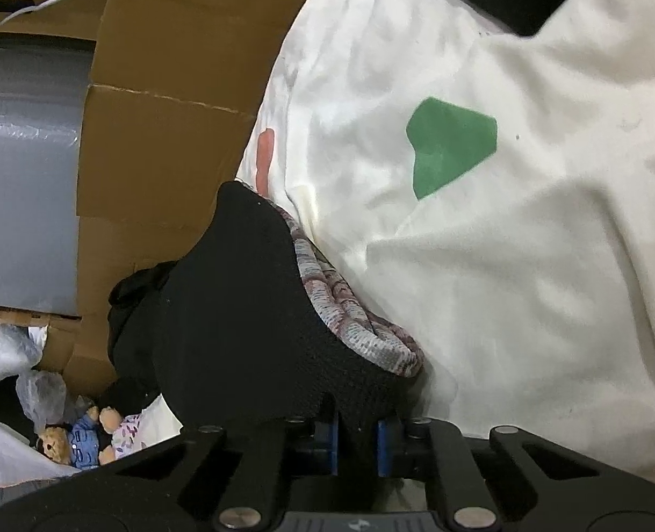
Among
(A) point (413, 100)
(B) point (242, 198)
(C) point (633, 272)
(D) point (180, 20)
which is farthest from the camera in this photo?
(D) point (180, 20)

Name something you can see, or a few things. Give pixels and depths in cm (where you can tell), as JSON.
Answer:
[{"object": "cream sheet", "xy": [579, 265], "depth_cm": 9.5}, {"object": "patterned grey-pink waistband", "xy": [343, 308], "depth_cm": 15.4}, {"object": "black garment", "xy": [240, 308]}]

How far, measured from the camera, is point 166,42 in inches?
13.85

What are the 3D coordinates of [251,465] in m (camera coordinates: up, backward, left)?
(-0.038, -0.071, 0.016)

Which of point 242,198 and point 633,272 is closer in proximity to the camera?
point 633,272

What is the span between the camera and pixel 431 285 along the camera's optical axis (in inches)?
5.91

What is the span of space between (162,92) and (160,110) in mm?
25

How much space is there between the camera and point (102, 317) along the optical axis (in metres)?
0.709

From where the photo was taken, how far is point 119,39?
1.084 ft

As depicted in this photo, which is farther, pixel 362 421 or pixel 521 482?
pixel 362 421

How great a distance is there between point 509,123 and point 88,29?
29.85 inches

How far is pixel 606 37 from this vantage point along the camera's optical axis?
3.41 inches

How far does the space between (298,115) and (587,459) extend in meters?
0.272

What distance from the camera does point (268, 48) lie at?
38.8cm

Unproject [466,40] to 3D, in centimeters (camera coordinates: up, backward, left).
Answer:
(10.4, -15.2, -5.9)

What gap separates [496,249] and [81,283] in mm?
705

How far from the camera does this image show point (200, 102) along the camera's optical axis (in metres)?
0.424

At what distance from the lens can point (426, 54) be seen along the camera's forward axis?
0.575 ft
